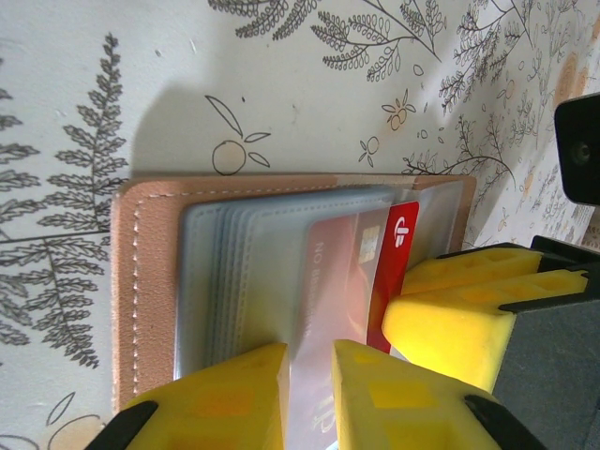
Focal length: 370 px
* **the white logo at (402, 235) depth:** 4.7 inches.
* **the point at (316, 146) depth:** 3.9 inches.
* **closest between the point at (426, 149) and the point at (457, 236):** The point at (426, 149).
